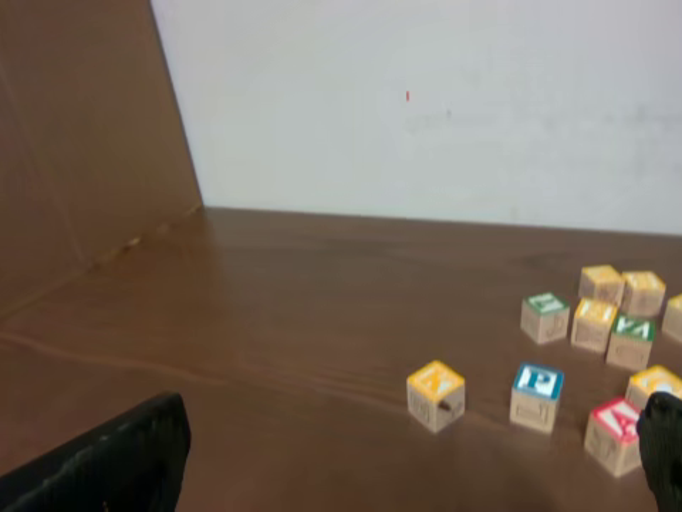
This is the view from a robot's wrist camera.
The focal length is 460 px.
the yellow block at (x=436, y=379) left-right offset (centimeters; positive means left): -1.9
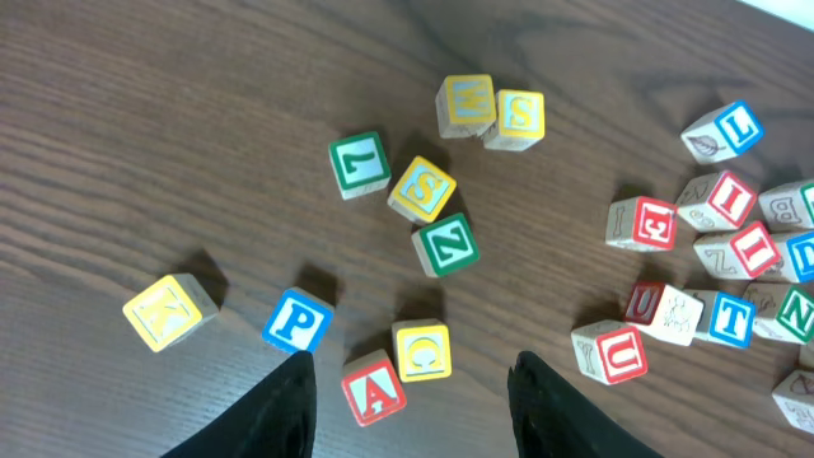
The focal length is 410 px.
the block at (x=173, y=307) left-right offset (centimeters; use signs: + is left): 12.5
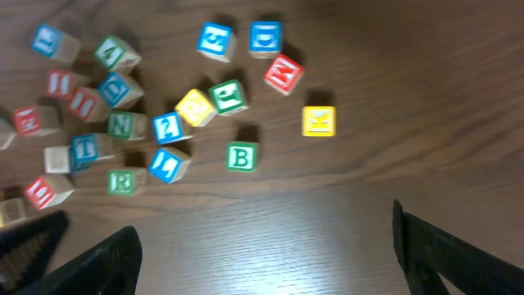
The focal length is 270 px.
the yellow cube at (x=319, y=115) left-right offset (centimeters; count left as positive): -6.0
